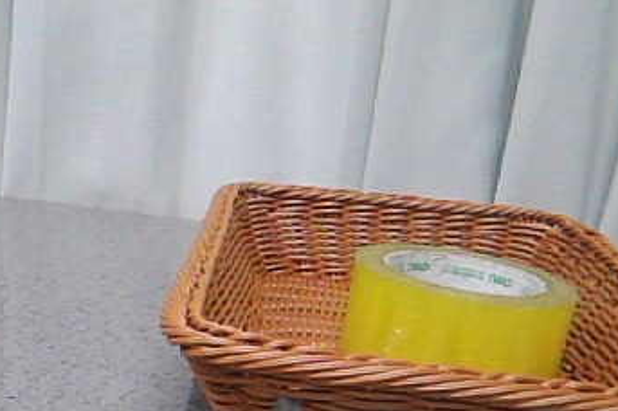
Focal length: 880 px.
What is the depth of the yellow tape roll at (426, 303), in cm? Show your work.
Physical size ≈ 10.4 cm
Edge pixels: (350, 293), (569, 323)
Size in pixels = √((569 - 350)² + (323 - 293)²) = 221 px
Depth = focal length × physical size / size in pixels = 880 × 10.4 / 221 = 41.4 cm
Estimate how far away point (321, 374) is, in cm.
29.2
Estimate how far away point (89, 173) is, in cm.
78.3
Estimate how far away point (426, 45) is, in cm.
73.3
